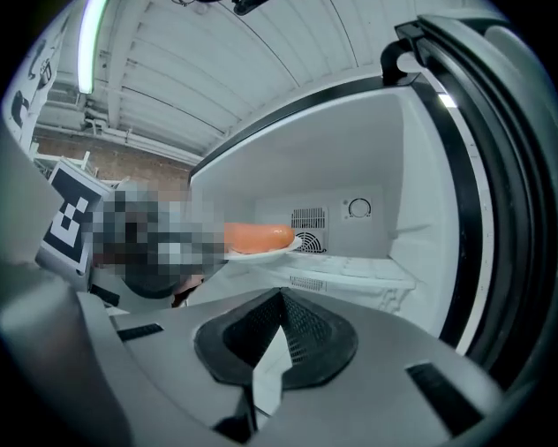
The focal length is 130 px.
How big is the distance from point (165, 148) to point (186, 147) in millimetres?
726

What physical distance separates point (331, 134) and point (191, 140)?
3.19m

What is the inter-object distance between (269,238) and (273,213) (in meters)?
0.22

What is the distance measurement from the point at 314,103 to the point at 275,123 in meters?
0.04

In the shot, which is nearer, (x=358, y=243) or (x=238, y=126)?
(x=358, y=243)

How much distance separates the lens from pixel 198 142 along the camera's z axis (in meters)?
2.29

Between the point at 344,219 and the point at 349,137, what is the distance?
0.603 ft

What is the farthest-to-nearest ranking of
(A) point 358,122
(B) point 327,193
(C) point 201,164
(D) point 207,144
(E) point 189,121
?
(D) point 207,144, (E) point 189,121, (B) point 327,193, (C) point 201,164, (A) point 358,122

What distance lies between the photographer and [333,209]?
0.28m

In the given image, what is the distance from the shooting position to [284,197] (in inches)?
13.75

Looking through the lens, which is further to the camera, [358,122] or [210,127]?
[210,127]

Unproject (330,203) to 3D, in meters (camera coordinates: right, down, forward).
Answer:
(0.115, -0.044, 0.284)

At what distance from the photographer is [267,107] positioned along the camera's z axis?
4.885 ft

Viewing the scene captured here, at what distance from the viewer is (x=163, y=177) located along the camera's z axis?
2.05m

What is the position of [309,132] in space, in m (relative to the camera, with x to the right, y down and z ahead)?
(0.032, -0.096, 0.122)

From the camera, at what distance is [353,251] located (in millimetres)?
253

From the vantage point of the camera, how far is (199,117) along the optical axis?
1630mm

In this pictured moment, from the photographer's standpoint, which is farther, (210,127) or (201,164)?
(210,127)

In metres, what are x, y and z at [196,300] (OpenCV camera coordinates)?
(-0.195, 0.183, 0.262)

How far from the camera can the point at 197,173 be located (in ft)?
0.79

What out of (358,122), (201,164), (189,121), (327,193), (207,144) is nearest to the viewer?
(358,122)

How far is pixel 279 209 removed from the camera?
0.36 m

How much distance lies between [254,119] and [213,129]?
35.72 inches
